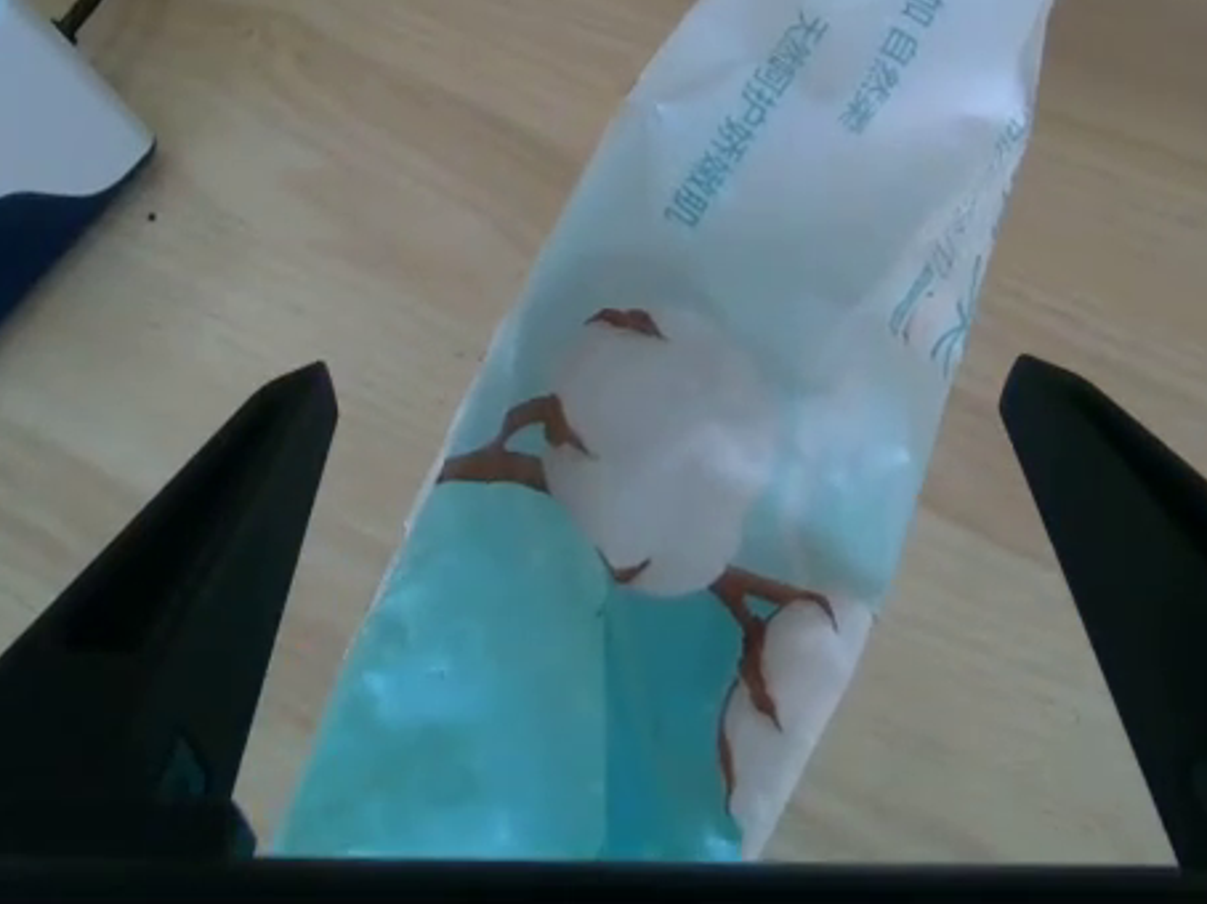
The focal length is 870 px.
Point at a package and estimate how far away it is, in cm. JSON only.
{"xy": [594, 679], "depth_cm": 12.1}
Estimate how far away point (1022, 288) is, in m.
0.252
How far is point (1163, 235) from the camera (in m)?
0.256
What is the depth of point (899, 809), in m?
0.213
